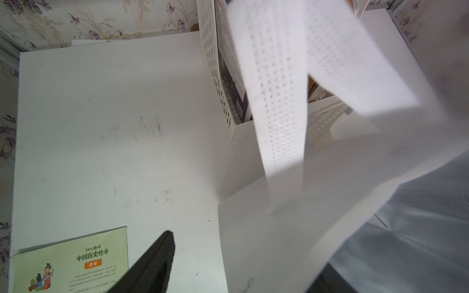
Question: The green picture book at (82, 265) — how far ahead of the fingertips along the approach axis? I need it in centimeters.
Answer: 11.7

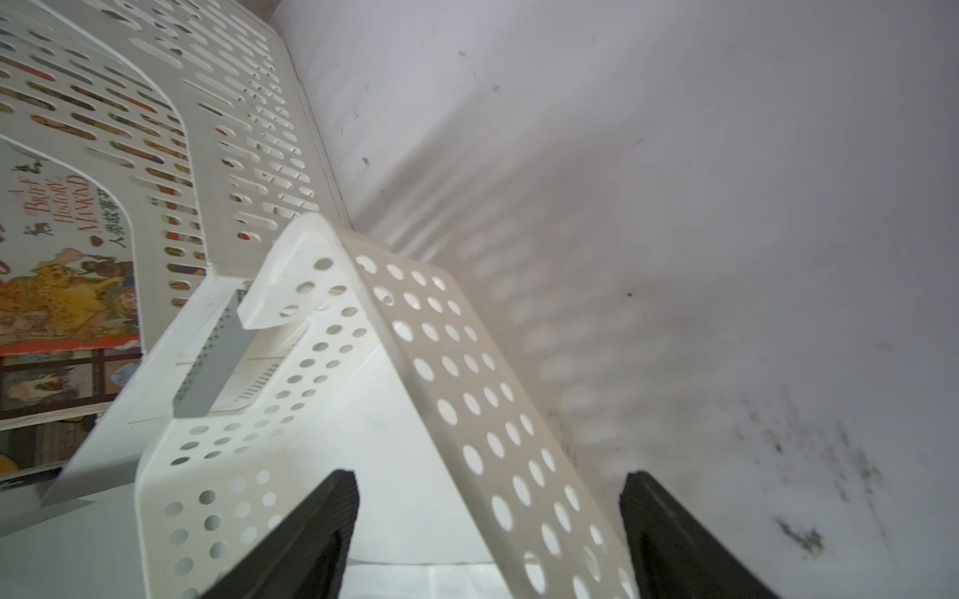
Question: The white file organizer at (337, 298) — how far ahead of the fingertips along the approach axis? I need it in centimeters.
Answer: 8.5

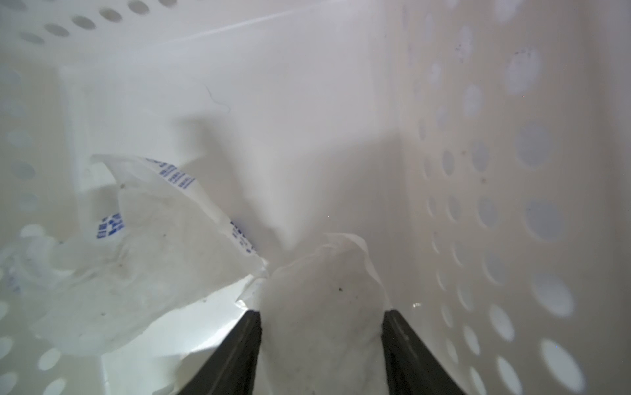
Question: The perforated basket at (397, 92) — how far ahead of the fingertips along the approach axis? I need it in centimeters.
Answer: 5.7

